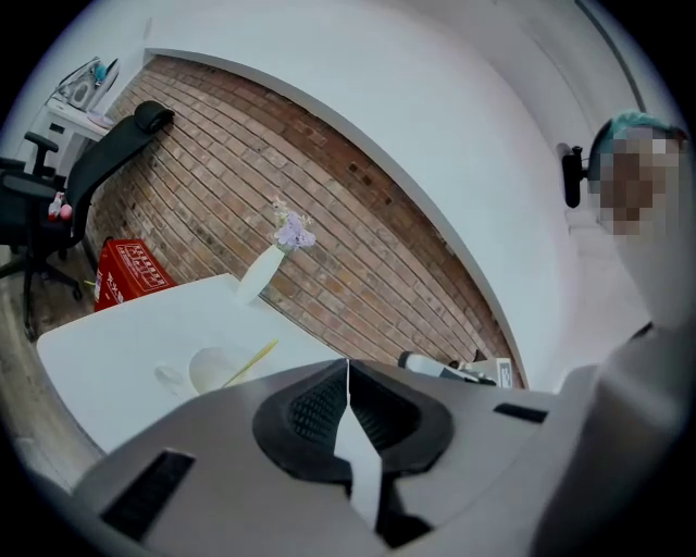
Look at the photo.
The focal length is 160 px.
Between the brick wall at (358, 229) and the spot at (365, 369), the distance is 61 cm.
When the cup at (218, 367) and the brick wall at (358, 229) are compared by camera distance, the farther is the brick wall.
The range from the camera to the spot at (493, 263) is 63 cm.
